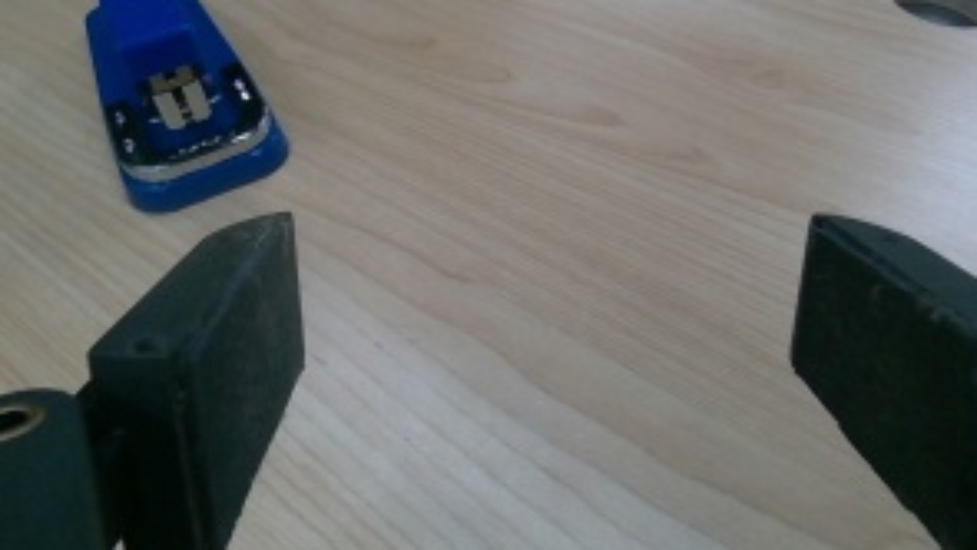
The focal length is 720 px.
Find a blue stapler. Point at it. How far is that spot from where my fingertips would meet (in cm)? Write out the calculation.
Where the fingertips would meet: pixel (548, 263), depth ≈ 11.2 cm
Blue stapler: pixel (187, 114), depth ≈ 25.0 cm
Ahead = object depth − fingertip depth = 25.0 − 11.2 = 13.8 cm
Right of the fingertips ≈ -11.5 cm
Down from the fingertips ≈ -4.4 cm
Straight-line distance = √(ahead² + right² + down²) = √(13.8² + (-11.5)² + (-4.4)²) = 18.5 cm
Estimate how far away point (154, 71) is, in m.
0.238
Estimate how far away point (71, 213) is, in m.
0.253
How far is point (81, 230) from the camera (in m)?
0.247
